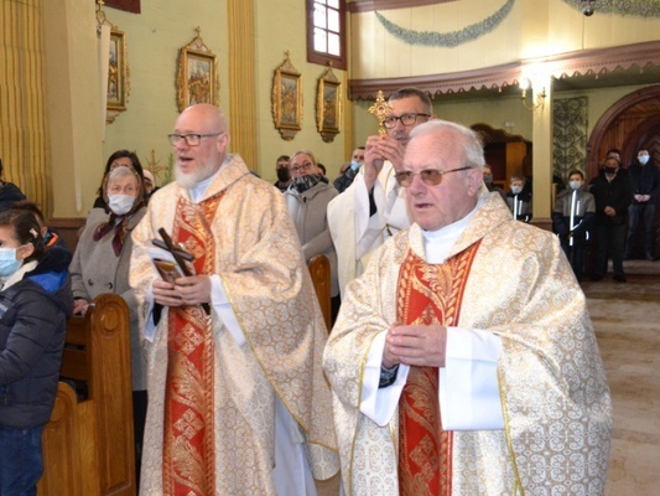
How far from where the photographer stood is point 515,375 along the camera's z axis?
1943 millimetres

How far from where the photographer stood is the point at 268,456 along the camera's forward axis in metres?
2.82

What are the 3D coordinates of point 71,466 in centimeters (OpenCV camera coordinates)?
(-109, 92, 308)

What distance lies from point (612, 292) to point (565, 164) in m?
5.02

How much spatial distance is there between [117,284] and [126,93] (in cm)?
590

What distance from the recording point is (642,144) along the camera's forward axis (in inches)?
578

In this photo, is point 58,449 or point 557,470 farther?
point 58,449

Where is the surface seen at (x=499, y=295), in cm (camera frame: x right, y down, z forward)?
(46, 13, 204)

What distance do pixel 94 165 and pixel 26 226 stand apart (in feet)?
15.3

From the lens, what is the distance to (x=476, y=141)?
2.19m

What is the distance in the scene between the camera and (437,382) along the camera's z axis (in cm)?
216

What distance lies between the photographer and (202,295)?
2.69 meters

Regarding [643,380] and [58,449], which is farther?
[643,380]

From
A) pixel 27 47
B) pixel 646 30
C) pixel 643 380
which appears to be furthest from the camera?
pixel 646 30

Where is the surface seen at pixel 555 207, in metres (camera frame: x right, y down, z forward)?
(3.49, -0.62, 11.61)

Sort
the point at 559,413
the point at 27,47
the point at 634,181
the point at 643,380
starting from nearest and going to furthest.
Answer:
the point at 559,413 < the point at 643,380 < the point at 27,47 < the point at 634,181

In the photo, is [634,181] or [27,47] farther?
[634,181]

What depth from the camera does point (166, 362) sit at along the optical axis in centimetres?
287

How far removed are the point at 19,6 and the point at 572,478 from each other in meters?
7.13

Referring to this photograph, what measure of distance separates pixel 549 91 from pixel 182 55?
5.65m

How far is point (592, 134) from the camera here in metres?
14.4

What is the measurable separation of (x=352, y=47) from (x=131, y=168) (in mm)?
10293

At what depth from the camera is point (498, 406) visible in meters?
1.98
